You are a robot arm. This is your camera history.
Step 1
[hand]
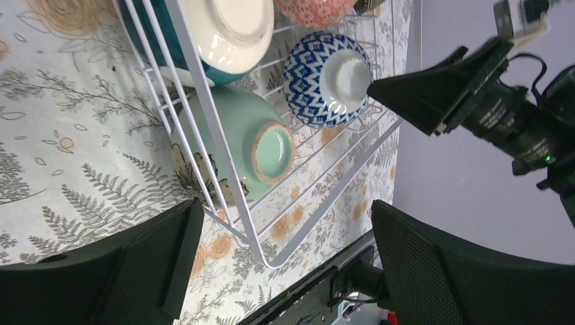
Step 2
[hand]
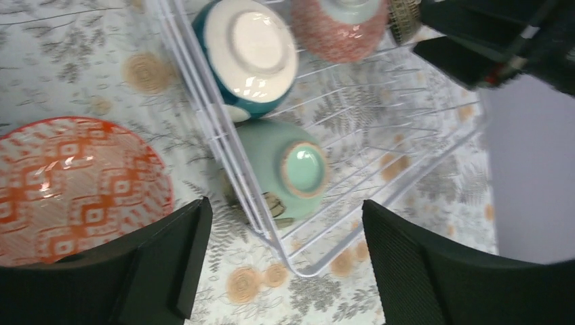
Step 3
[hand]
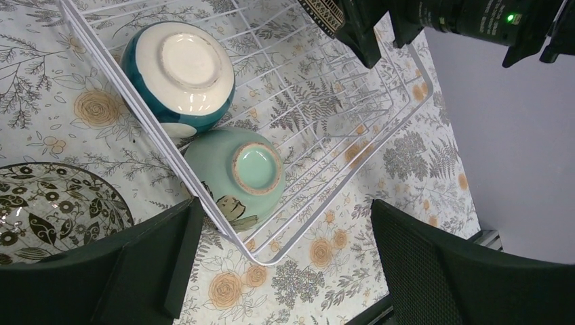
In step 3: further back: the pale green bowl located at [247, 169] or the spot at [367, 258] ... the spot at [367, 258]
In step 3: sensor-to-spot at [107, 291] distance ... 72 mm
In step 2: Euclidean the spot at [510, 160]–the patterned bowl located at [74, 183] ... 853 mm
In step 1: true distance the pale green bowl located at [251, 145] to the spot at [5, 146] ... 155 mm
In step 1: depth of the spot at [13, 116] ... 180 mm
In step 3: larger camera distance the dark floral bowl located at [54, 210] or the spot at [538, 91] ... the spot at [538, 91]
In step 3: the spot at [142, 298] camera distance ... 89 mm
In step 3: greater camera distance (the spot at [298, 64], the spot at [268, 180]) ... the spot at [298, 64]
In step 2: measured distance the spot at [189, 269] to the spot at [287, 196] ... 147 mm
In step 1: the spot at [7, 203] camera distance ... 184 mm
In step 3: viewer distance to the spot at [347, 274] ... 436 mm
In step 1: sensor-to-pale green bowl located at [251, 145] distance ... 229 mm
